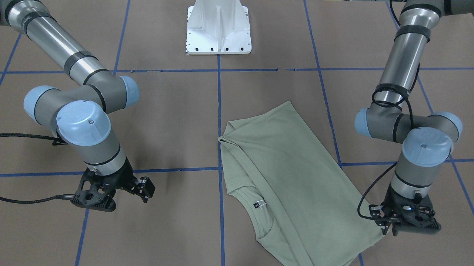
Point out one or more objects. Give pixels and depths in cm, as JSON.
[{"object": "white pedestal base", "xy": [214, 26], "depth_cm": 97.6}]
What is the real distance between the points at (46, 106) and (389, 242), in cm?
93.2
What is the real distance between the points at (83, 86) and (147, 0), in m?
0.77
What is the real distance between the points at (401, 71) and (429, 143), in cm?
25.1
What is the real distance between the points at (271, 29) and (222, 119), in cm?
49.8
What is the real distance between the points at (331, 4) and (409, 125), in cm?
83.2
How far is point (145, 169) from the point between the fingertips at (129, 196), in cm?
14.6
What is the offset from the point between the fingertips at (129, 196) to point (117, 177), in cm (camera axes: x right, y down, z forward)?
3.2, -7.5, -13.7
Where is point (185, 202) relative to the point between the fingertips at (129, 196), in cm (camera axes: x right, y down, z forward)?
13.0, 4.1, 9.6
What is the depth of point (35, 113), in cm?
47.7
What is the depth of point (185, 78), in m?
0.97
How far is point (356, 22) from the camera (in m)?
1.14
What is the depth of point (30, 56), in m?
0.98
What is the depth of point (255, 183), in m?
0.80
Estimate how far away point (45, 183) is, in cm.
79.1
